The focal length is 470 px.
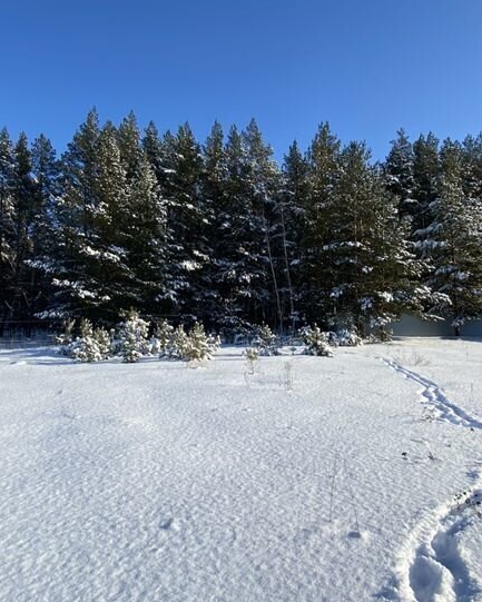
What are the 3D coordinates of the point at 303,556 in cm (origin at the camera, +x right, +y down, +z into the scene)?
(29, 116, 226)

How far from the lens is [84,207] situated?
20732 millimetres

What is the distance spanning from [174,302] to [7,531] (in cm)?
1865

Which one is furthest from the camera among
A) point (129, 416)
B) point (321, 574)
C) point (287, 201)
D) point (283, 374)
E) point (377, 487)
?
point (287, 201)

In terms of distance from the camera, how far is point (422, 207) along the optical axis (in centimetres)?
2663

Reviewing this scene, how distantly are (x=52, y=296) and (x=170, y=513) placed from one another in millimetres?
23965

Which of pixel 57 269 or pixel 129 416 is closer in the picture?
pixel 129 416

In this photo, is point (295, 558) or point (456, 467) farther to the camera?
point (456, 467)

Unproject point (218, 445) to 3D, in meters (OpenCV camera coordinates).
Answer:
(-0.18, 1.19, 4.09)

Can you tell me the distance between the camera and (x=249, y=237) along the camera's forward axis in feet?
76.8

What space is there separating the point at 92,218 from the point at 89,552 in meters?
19.7

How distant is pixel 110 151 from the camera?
22524 mm

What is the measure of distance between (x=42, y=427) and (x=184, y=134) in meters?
21.3

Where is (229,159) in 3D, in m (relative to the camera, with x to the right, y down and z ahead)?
(-0.53, -7.15, 23.34)

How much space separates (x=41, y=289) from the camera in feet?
90.2

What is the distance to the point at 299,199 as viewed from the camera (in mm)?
23137

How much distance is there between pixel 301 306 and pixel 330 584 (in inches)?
853

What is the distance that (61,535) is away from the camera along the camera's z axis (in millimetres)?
2556

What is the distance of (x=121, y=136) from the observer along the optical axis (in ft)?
89.2

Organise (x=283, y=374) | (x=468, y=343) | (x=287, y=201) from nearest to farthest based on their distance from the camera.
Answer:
(x=283, y=374) → (x=468, y=343) → (x=287, y=201)

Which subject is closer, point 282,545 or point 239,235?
point 282,545

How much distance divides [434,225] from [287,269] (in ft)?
24.1

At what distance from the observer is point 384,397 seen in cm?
613
